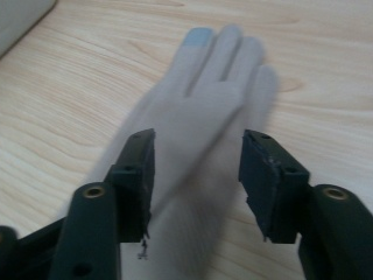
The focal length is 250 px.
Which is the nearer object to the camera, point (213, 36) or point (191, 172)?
point (191, 172)

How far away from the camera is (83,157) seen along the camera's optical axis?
0.162m

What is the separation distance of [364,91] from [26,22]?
0.929 feet

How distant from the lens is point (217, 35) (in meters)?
0.191

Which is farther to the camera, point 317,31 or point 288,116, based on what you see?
point 317,31

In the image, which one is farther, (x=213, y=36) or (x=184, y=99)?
(x=213, y=36)

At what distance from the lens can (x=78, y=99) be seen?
18.7cm

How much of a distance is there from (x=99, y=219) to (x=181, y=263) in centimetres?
8.3

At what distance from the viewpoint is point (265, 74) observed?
172mm

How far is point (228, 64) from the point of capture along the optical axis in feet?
0.543

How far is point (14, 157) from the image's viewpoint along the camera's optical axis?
0.168 metres

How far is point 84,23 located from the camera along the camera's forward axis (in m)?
0.234

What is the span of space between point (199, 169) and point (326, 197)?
76 mm

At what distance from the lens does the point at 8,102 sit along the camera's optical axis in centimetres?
19.5

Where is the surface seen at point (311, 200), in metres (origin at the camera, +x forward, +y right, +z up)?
(0.068, 0.033, -0.016)

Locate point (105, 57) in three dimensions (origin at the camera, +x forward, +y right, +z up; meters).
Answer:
(0.207, -0.067, 0.068)

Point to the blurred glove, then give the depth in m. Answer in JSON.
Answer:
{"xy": [211, 99], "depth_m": 0.141}

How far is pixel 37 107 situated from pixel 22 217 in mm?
85
